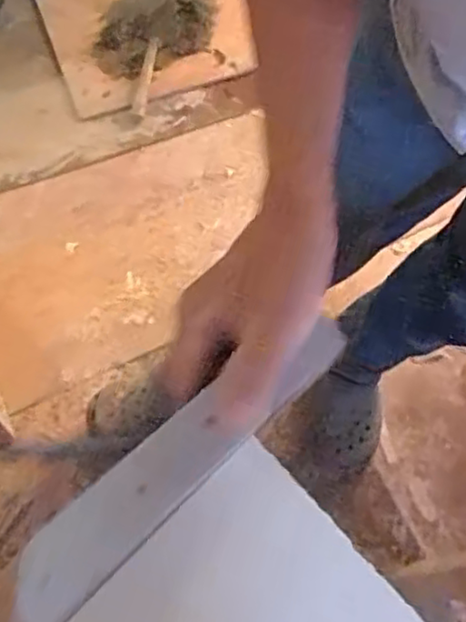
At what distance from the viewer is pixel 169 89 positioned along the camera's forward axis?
1424mm

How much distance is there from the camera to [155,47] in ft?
4.750

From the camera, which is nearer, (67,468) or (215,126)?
(67,468)

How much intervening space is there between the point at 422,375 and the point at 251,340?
3.137ft

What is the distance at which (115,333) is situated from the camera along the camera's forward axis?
1230 millimetres

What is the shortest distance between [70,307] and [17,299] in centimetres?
9.8

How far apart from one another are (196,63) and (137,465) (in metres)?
1.309

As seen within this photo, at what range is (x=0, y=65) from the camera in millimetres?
1475

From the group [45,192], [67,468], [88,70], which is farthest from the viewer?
[88,70]

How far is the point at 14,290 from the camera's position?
1223mm

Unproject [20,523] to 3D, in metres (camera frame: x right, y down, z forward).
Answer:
(-0.344, 0.330, 1.121)

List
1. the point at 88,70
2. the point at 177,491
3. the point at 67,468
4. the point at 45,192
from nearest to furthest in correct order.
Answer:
the point at 177,491
the point at 67,468
the point at 45,192
the point at 88,70

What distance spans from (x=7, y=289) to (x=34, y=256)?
3.26 inches

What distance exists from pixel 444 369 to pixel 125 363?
1.914ft

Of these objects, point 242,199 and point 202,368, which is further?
point 242,199

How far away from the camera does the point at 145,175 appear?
4.460ft

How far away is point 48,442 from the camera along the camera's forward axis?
1.137 m

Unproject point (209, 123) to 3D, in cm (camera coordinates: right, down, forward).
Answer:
(-5.3, -41.8, 140.2)

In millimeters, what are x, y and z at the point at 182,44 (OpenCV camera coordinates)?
(-122, -638, 1471)

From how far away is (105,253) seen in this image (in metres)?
1.292

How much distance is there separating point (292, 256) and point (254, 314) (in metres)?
0.038

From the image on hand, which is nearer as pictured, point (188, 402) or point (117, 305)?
point (188, 402)

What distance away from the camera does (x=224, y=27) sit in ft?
4.939
